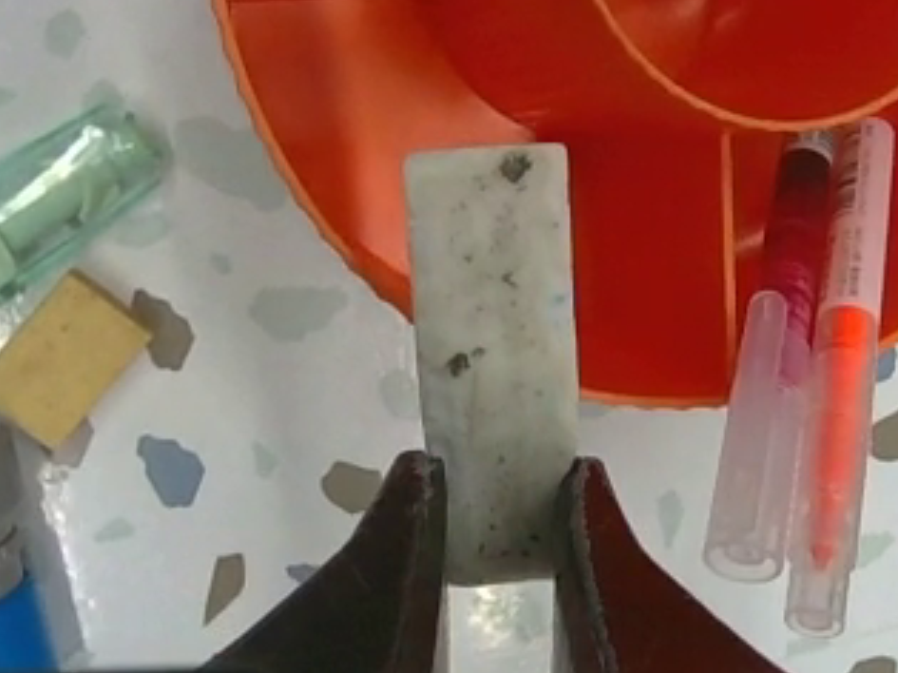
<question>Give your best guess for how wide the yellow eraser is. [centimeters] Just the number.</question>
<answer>2.2</answer>
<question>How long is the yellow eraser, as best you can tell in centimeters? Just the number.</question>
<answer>3.3</answer>
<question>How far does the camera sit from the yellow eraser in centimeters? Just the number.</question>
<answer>23.3</answer>
